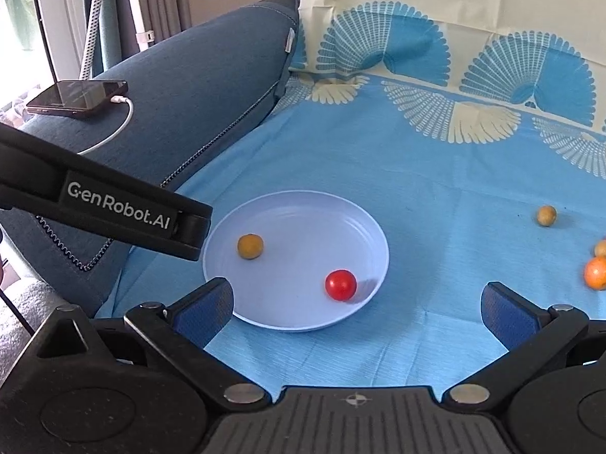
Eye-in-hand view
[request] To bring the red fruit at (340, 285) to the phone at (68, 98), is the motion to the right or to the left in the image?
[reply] left
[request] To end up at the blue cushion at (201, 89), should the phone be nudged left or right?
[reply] right
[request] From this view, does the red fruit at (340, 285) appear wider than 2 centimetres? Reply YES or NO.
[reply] YES
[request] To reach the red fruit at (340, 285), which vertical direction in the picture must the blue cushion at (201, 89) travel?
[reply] down
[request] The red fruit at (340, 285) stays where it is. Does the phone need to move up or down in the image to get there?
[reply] down
